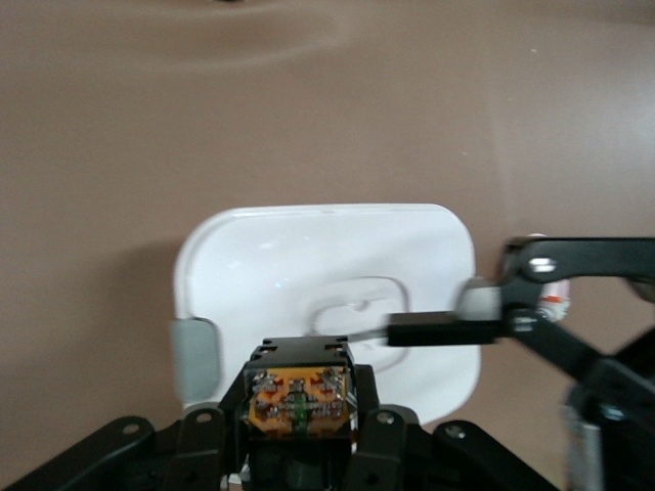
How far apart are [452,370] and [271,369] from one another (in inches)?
14.50

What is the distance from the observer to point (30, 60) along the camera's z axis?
39.1cm

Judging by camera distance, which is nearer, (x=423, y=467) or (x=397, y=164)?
(x=423, y=467)

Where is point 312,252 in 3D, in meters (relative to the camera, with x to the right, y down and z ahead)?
(-0.017, 0.002, 0.365)

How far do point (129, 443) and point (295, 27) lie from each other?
55.0cm

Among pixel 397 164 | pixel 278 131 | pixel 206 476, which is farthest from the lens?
pixel 397 164

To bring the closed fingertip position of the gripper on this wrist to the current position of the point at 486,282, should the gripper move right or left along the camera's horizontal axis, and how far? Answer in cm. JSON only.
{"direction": "right", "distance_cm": 10.6}

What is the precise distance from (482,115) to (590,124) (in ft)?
1.112

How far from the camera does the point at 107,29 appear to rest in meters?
0.423

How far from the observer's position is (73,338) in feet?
1.323

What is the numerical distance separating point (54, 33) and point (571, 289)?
0.934 m

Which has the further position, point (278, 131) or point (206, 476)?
point (278, 131)

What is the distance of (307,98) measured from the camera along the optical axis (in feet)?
1.756

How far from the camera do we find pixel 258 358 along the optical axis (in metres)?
0.138

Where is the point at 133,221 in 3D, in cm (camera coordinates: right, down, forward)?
(-21.6, -3.1, 43.2)

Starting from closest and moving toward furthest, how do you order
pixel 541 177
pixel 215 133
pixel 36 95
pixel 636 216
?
pixel 36 95 < pixel 215 133 < pixel 541 177 < pixel 636 216

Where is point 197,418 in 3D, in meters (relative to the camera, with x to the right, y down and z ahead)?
(-0.039, 0.050, 0.116)

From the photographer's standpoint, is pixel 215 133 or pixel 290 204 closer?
pixel 215 133

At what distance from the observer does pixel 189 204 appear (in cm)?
46.0

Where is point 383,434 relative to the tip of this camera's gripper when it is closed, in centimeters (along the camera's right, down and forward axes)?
(2.5, -1.1, -5.5)

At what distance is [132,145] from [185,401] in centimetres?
28.3

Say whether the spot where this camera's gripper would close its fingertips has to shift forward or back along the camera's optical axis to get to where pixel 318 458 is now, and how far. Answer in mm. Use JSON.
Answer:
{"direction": "back", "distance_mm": 43}

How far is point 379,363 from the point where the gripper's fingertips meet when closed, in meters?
0.246

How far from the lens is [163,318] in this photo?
0.444 metres

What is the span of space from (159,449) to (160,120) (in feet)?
1.374

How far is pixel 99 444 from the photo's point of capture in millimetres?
102

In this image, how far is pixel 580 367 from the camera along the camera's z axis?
0.209 meters
